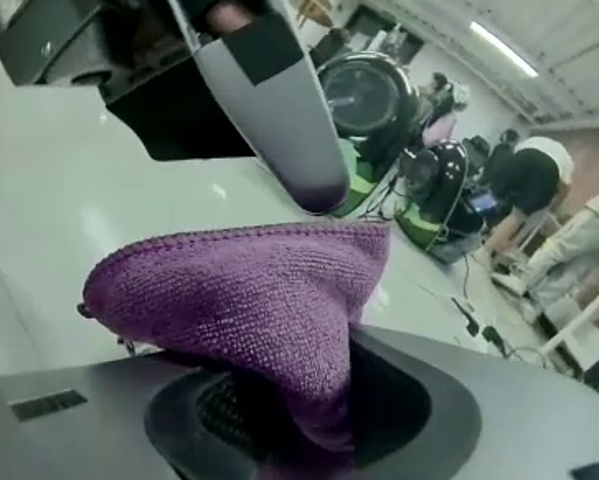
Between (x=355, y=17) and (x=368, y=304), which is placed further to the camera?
(x=355, y=17)

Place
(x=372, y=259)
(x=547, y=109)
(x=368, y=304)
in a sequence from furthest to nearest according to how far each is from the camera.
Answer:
(x=547, y=109) → (x=368, y=304) → (x=372, y=259)

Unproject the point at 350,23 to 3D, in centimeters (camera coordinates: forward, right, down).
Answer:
(405.5, 103.4, -461.0)

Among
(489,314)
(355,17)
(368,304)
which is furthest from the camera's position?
(355,17)

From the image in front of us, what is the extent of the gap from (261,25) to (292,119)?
0.031 m

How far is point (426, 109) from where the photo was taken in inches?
85.17

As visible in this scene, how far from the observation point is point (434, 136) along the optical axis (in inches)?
88.33

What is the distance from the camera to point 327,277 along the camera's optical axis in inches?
3.31

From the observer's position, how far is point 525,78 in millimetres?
2774

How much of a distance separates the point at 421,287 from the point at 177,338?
70.7cm

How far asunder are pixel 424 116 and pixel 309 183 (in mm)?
2778

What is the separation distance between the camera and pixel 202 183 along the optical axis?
0.413 metres

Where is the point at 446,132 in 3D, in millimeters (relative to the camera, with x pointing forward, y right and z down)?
(2201, 1554, -1102)

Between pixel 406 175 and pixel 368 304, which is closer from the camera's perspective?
pixel 368 304

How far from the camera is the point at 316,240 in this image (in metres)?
0.087

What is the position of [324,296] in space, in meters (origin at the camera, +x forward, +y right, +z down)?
(0.083, 0.008, 0.019)

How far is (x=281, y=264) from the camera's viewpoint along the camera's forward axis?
0.259ft

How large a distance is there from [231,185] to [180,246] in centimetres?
41.5

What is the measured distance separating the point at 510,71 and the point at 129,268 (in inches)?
223.37

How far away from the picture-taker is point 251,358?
0.226 ft

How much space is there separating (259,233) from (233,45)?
59 mm

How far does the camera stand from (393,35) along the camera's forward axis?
72.07 inches

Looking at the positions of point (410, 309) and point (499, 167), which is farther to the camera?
point (499, 167)
